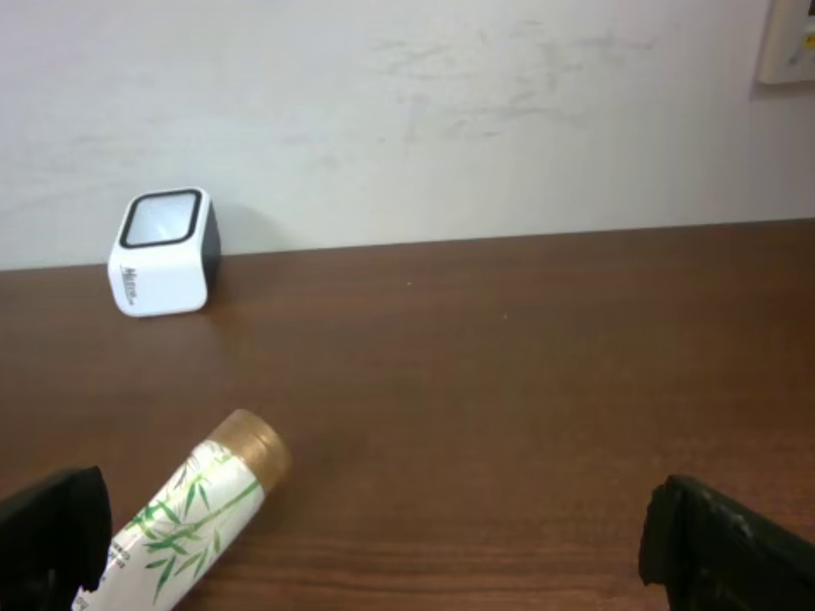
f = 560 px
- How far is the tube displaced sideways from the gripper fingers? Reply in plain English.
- Should be 90 millimetres left.
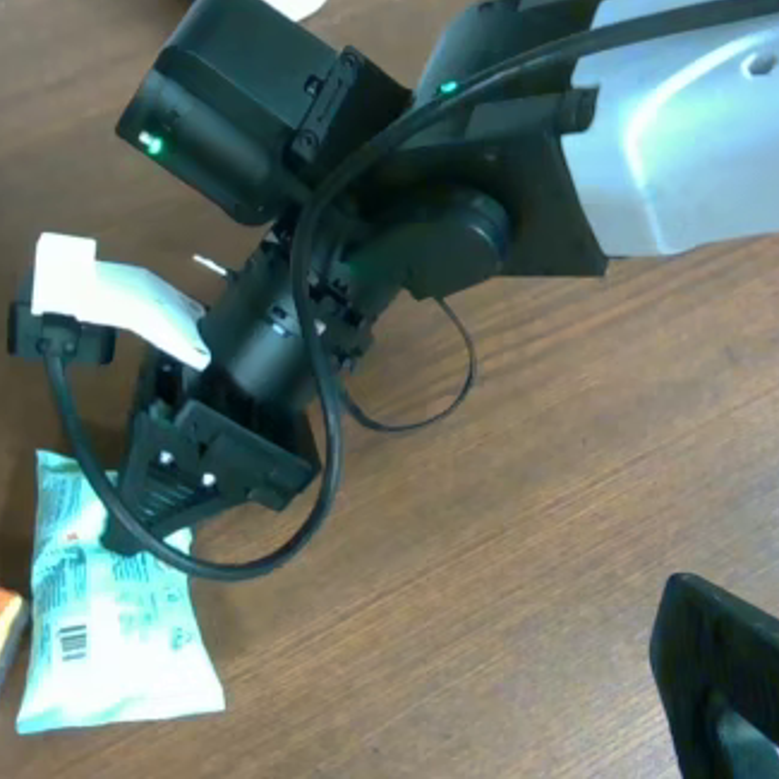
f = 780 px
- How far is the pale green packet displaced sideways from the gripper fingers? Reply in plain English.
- Should be 64 millimetres left.
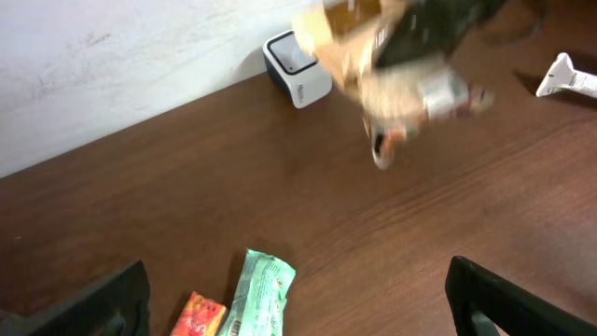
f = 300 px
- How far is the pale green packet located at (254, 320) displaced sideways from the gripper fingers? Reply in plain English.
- Should be 51 millimetres left.
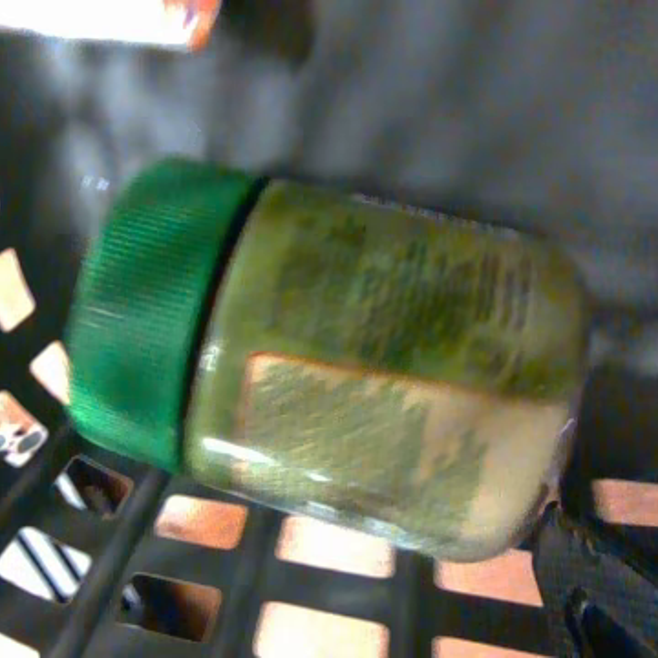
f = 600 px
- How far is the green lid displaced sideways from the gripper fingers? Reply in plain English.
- Should be 16 millimetres left.
